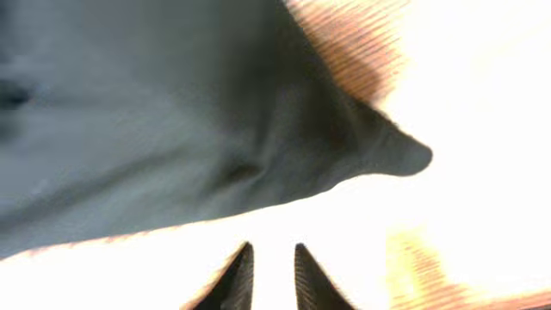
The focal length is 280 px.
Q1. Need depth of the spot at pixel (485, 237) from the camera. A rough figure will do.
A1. 172 mm, roughly.

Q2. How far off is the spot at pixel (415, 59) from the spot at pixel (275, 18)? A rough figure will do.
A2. About 65 mm.

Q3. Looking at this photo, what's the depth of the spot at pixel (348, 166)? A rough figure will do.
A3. Estimated at 148 mm.

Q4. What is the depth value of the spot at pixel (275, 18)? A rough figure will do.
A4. I'd estimate 121 mm.

